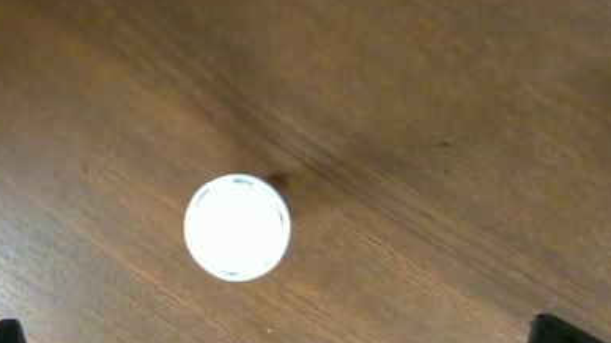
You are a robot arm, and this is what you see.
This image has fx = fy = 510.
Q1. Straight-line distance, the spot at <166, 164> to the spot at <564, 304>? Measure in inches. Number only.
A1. 9.7

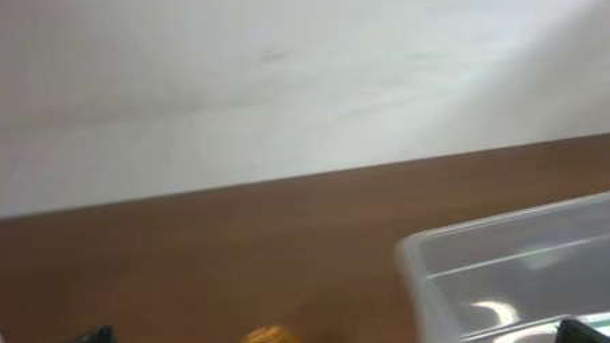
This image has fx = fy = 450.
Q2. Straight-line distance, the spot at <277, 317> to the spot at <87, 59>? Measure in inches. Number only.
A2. 16.5

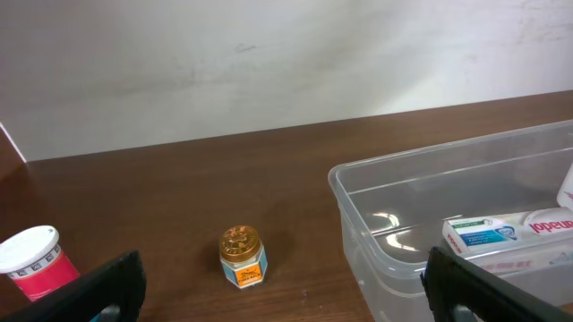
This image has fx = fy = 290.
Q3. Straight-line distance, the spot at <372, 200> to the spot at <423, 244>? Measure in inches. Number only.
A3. 3.0

